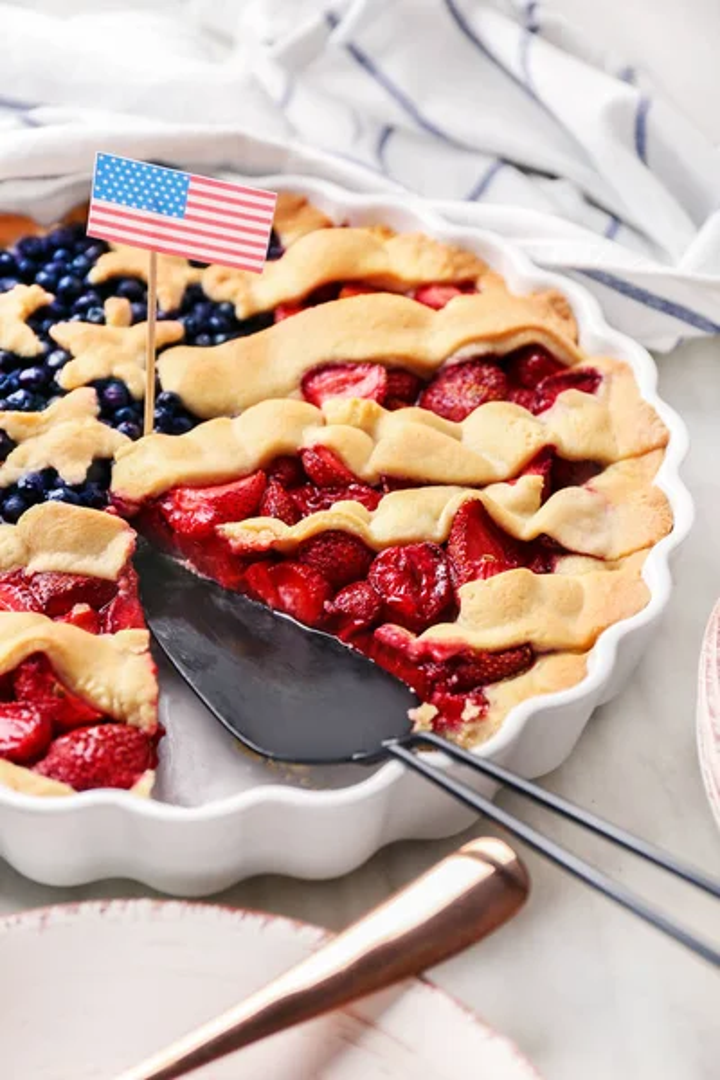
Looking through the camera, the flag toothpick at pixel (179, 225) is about 677 millimeters away.
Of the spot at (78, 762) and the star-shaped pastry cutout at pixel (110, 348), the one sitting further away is the star-shaped pastry cutout at pixel (110, 348).
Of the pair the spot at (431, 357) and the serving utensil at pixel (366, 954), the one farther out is the spot at (431, 357).
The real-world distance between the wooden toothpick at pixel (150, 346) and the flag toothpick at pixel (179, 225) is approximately 42 millimeters.
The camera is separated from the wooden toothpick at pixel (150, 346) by 688 millimeters.
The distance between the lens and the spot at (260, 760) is 611 millimeters.
